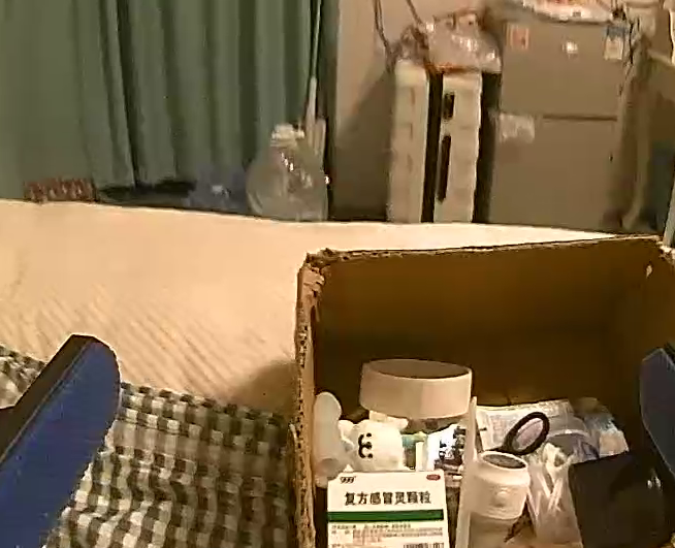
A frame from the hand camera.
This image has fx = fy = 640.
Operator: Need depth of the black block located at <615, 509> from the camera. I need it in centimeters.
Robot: 33.8 cm
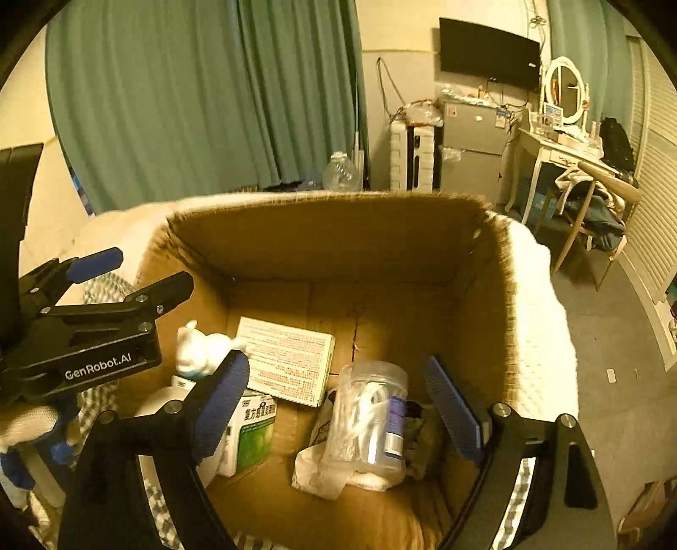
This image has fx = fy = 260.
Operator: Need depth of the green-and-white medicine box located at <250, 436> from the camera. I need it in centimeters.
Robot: 18.6 cm
